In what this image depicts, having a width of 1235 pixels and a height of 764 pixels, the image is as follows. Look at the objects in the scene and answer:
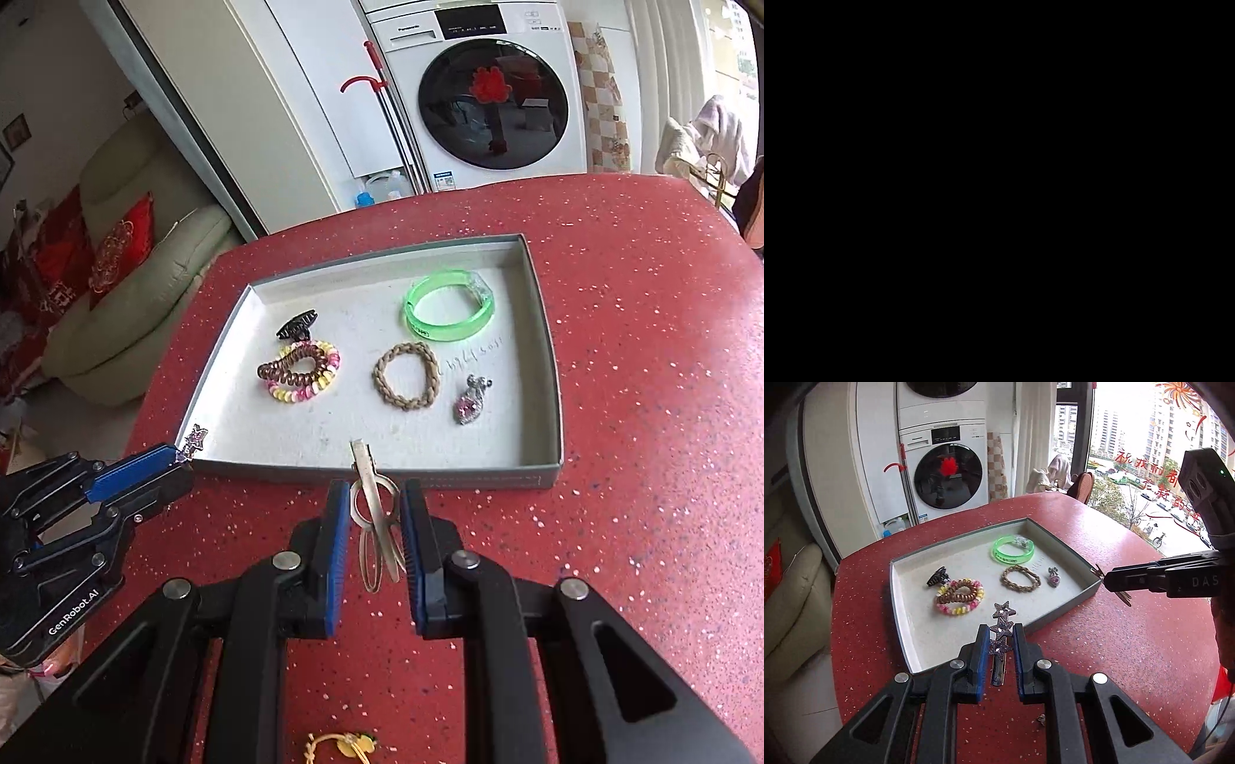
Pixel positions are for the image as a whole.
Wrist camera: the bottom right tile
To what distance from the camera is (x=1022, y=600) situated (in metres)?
0.261

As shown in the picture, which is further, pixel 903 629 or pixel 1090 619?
pixel 1090 619

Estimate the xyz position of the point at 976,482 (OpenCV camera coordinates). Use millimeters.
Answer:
(-185, -756, 1199)

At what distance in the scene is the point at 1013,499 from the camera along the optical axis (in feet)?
1.766

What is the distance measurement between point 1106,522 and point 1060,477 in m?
0.596

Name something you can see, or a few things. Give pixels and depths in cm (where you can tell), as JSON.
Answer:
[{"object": "gold metal hair clip", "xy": [1122, 595], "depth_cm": 15.1}, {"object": "pink charm", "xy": [1054, 578], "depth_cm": 27.9}, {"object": "braided band", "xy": [1021, 578]}, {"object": "glittery star hair clip", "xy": [1001, 617], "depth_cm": 13.7}, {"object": "washing machine", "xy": [948, 476], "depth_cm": 105.3}, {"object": "green bangle", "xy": [1014, 550]}]

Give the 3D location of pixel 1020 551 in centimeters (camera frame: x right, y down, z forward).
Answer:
(3.6, -6.0, 34.1)

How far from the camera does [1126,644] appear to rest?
0.685ft

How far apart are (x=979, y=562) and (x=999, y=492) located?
131.4cm

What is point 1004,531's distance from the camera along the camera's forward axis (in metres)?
0.365

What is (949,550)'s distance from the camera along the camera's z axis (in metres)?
0.327

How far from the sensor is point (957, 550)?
0.335 metres

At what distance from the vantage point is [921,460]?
0.875 meters

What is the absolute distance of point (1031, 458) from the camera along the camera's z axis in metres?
1.062

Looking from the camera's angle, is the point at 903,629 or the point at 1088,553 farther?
the point at 1088,553

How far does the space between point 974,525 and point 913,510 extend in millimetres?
774

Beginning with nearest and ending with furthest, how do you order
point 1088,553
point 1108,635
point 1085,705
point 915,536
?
point 1085,705, point 1108,635, point 1088,553, point 915,536

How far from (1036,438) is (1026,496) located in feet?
2.603
